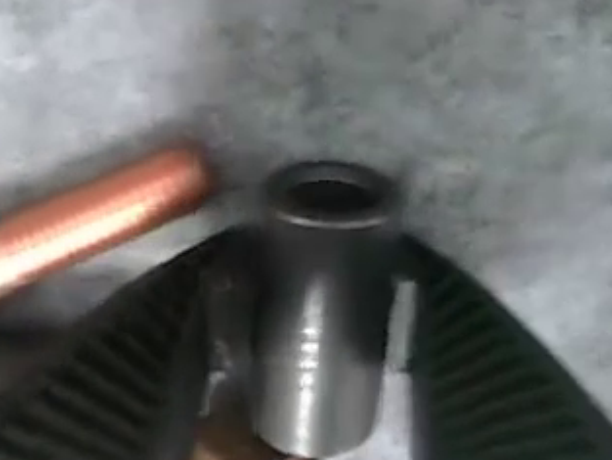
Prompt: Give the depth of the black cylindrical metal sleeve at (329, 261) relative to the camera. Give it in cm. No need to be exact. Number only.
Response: 10

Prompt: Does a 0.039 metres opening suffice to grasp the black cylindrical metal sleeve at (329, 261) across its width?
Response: yes

